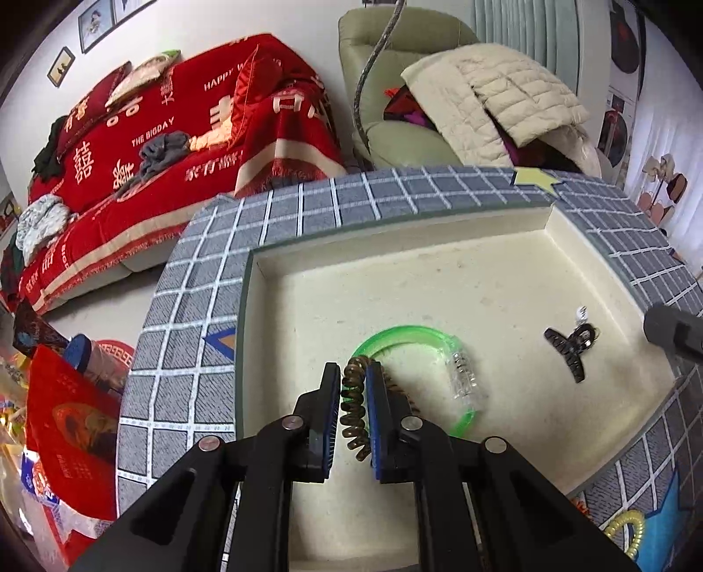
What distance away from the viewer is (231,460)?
0.064 m

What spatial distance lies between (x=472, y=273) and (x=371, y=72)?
1.040 m

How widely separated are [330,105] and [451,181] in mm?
1261

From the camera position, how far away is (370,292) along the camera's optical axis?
196mm

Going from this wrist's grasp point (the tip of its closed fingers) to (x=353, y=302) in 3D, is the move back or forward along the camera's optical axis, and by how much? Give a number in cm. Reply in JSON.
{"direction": "forward", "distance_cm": 6.1}

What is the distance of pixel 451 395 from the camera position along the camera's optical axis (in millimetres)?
142

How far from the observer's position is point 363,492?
0.376 ft

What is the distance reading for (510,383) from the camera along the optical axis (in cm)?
14.0

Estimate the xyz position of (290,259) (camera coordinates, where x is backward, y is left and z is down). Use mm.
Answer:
(-206, 50, -32)

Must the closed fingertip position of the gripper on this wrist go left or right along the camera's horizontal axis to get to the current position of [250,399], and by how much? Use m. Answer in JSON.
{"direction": "left", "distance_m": 0.056}

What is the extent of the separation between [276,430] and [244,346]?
0.279 ft

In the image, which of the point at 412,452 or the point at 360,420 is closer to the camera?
the point at 412,452

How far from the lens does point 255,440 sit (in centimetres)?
6.7

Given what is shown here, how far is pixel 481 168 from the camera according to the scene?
31.8cm

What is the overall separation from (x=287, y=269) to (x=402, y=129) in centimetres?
59.4

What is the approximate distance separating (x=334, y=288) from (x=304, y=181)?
0.652m

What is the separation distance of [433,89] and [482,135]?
20.4cm

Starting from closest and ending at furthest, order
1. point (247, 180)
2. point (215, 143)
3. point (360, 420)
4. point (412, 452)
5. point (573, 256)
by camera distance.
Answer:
point (412, 452)
point (360, 420)
point (573, 256)
point (247, 180)
point (215, 143)

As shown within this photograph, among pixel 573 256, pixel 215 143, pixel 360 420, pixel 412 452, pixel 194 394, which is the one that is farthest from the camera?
pixel 215 143

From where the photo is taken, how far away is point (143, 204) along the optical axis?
0.733 meters

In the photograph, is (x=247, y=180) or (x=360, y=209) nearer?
(x=360, y=209)

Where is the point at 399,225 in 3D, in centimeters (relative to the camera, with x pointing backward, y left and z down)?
(-20.2, -3.5, -5.8)

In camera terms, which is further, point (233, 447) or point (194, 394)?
point (194, 394)

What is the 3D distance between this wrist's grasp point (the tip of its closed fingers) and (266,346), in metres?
0.071

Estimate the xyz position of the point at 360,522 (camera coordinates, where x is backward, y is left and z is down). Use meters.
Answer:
(-0.104, -0.003, 0.112)

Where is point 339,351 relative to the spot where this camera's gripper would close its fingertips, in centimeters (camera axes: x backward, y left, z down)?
(-3.8, 0.9, -0.3)

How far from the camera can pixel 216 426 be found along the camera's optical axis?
5.62 inches
